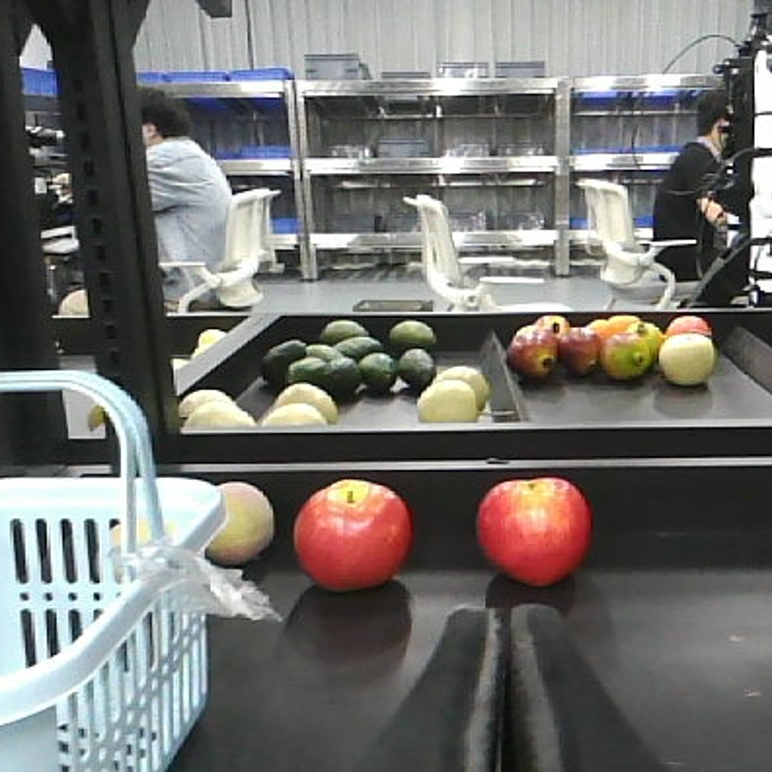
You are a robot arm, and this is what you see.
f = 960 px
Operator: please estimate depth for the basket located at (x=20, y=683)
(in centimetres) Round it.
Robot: 39cm.
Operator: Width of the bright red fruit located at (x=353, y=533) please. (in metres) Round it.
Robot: 0.10m.
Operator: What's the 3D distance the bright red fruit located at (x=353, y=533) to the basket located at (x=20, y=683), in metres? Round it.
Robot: 0.39m.
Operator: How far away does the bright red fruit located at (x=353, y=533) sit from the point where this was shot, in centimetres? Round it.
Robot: 78cm.
